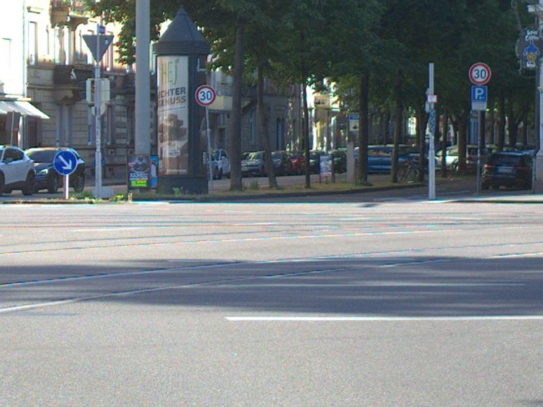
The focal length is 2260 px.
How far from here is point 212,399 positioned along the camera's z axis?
12286 mm

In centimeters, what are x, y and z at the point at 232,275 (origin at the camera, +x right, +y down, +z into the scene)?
(-37, 68, 2158)

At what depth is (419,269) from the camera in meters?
22.7

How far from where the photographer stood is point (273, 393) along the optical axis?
12449 mm

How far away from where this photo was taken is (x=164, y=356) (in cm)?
1447

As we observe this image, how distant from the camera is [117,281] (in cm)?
2064

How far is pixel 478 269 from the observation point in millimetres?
22692

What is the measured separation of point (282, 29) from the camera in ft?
242

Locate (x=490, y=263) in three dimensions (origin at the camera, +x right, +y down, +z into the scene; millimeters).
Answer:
(2276, 615, 23664)

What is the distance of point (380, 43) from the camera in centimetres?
7490

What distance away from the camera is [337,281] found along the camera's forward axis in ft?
69.1

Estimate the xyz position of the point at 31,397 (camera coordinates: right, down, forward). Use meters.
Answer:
(-1.29, 1.04, 12.14)
